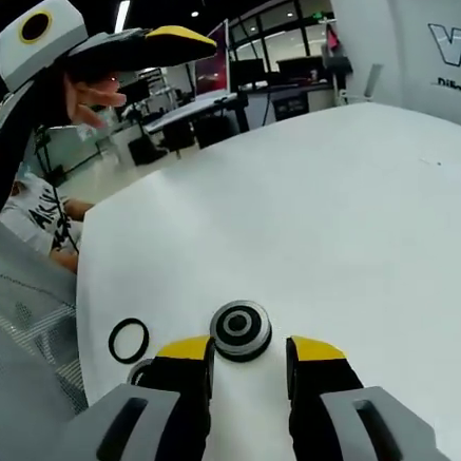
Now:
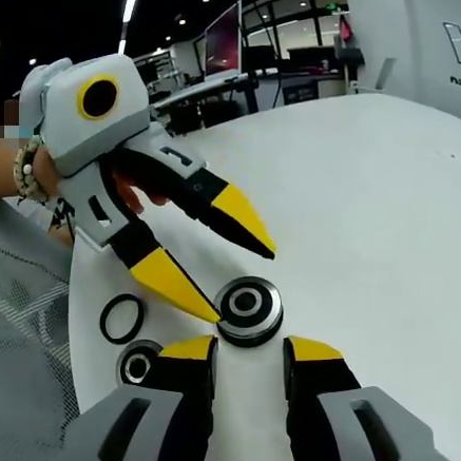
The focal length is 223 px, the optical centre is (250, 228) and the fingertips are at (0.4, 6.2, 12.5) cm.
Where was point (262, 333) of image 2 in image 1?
[253, 350]
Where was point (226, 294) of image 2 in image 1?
[220, 317]
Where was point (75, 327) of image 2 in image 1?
[85, 349]
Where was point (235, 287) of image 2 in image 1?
[228, 310]
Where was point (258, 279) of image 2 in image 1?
[249, 301]
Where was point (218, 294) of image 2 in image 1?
[214, 317]
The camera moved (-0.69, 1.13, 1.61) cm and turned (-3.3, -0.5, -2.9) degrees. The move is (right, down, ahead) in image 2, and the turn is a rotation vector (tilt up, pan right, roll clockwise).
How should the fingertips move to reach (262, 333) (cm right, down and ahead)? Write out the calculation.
Same point in image 1: (253, 350)
Lens distortion: large, but it mostly cancels out here
Corrected for the turn = (253, 350) rotated by (3.3, 0.5, 2.9) degrees = (249, 334)
Shift in x = 249 - 262 = -13 px
Pixels from centre = 249 - 250 = -1 px
Depth = (focal length * move right - pixels from centre * move ahead) / shift = (223 * (-0.69) - (-1) * 1.61) / (-13) = (-153.87 - (-1.61)) / (-13) = -152.26 / (-13) = 11.7 cm
Right of the camera ≈ 0.6 cm
Down from the camera ≈ 6.0 cm
Offset = (right, down, depth) - fingertips = (0.6, 6.0, 11.7) - (0.4, 6.2, 12.5) = (0.2, -0.2, -0.8) cm
If I closed now, would that point be between the fingertips? yes
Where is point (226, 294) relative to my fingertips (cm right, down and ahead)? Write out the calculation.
Same point in image 1: (220, 317)
Lens distortion: small
Corrected for the turn = (220, 317) rotated by (3.3, 0.5, 2.9) degrees = (219, 301)
Shift in x = 219 - 226 = -7 px, too small to triangulate
Depth ≈ 13.2 cm
Right of the camera ≈ -1.5 cm
Down from the camera ≈ 4.1 cm
Offset = (right, down, depth) - fingertips = (-1.5, 4.1, 13.2) - (0.4, 6.2, 12.5) = (-1.9, -2.1, 0.7) cm
If I closed now, would that point be between the fingertips? no
